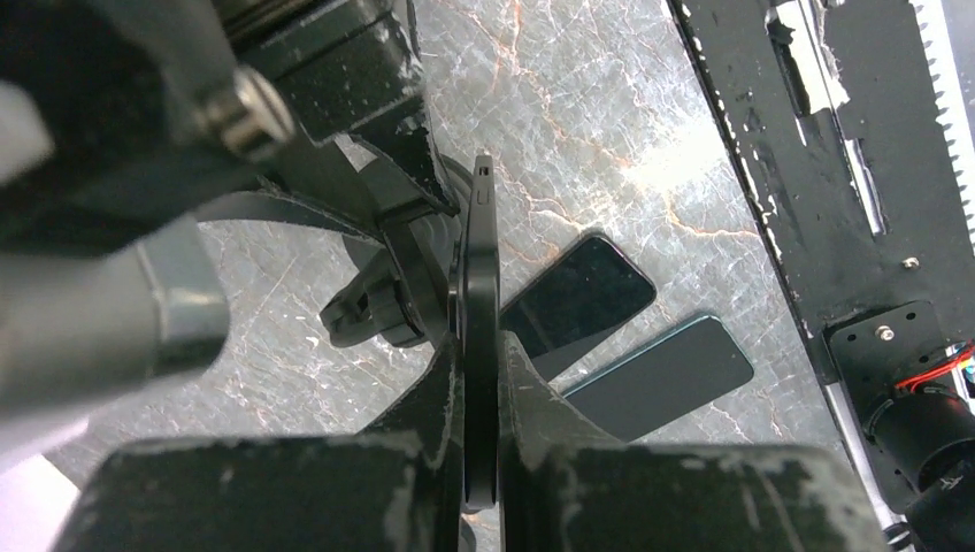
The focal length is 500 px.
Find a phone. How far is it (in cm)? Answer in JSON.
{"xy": [590, 292], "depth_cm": 37.3}
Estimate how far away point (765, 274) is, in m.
0.362
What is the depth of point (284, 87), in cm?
8.0
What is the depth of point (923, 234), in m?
0.336
